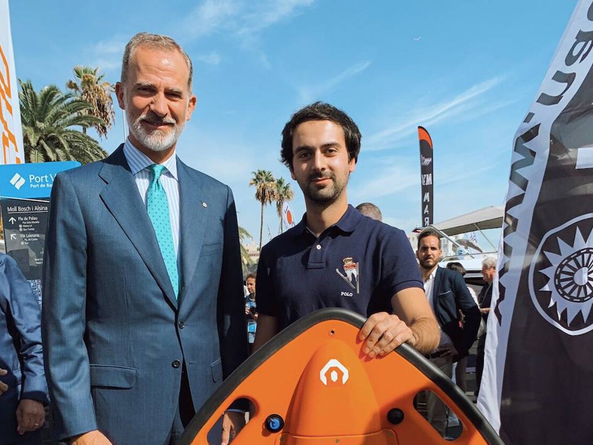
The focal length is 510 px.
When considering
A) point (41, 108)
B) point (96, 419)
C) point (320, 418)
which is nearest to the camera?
point (320, 418)

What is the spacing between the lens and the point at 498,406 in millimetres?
2128

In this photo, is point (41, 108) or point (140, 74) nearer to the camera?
point (140, 74)

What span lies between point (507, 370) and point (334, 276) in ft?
2.91

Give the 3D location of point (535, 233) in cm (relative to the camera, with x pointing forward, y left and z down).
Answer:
(211, -100, 5)

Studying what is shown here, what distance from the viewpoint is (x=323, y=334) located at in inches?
55.8

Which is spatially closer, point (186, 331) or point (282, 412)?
point (282, 412)

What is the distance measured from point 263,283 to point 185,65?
0.95m

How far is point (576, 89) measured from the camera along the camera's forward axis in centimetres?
208

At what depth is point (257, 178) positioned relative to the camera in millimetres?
47262

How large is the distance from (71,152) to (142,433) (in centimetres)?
1918

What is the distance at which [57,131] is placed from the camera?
18497 millimetres

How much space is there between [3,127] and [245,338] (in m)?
4.49

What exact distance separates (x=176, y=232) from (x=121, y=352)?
499 mm

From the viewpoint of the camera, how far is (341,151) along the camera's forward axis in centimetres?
205

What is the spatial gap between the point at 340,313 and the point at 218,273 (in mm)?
809

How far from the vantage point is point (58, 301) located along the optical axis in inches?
68.8

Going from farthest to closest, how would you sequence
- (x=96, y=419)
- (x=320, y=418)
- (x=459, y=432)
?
(x=459, y=432), (x=96, y=419), (x=320, y=418)

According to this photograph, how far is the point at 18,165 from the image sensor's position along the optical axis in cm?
540

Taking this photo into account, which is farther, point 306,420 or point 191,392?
point 191,392

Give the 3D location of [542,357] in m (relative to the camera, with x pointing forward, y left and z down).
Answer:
(2.02, -0.99, 0.54)

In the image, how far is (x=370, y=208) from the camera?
491cm

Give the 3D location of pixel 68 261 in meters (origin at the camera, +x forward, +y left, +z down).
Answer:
(1.78, 0.80, 0.14)
